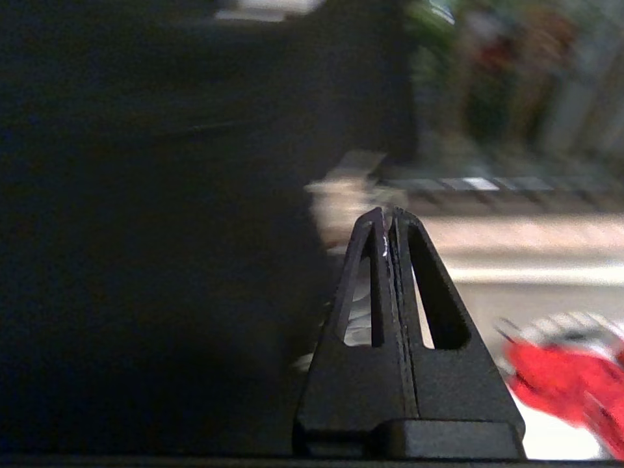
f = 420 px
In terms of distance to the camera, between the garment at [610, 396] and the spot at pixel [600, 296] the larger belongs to the spot at pixel [600, 296].
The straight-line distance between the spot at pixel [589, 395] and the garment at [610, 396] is 35 millimetres.
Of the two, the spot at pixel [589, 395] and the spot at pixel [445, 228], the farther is the spot at pixel [445, 228].
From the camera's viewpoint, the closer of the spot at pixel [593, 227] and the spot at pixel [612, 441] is the spot at pixel [612, 441].
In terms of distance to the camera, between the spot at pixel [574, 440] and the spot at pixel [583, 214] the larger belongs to the spot at pixel [583, 214].
